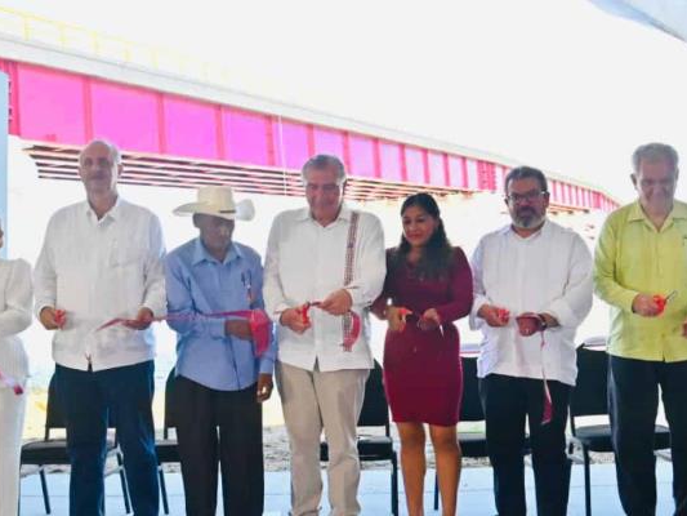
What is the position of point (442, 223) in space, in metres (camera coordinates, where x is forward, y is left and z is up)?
(3.17, -0.37, 0.13)

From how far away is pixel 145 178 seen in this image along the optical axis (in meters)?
10.3

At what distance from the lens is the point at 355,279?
3.08 metres

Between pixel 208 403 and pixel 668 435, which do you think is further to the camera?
pixel 668 435

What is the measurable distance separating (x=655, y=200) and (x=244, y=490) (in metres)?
1.84

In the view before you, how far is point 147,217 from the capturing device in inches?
126

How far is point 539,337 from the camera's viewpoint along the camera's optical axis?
310cm

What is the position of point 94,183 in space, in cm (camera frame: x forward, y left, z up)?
(315, 93, 28)

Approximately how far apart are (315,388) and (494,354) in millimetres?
667

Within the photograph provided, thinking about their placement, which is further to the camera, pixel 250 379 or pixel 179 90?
pixel 179 90

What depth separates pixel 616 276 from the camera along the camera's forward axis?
10.6 ft

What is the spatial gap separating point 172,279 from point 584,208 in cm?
1109

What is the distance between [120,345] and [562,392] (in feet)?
5.28

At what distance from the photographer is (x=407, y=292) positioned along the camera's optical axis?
3123 mm

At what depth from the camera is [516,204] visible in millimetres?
3145

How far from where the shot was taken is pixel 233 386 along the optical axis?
10.1 feet

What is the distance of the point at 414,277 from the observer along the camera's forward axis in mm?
3114

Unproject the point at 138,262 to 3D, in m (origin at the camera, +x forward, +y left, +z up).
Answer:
(3.15, 0.76, -0.02)

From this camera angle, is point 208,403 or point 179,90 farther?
point 179,90

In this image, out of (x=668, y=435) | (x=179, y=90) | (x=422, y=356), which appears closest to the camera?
(x=422, y=356)

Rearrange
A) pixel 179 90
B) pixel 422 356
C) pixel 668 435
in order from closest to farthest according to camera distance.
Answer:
pixel 422 356 < pixel 668 435 < pixel 179 90

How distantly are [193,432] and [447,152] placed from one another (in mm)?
8907

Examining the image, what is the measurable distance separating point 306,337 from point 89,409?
2.74 feet
